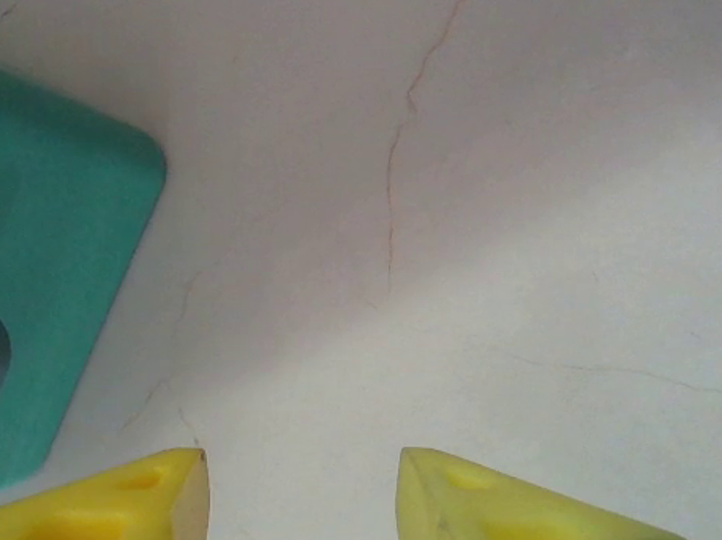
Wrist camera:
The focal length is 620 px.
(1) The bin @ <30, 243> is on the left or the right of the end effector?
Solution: left
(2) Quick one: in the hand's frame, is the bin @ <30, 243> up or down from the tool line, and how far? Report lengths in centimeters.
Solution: 3.6 down
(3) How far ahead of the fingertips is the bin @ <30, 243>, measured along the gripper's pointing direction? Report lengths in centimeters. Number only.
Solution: 16.0
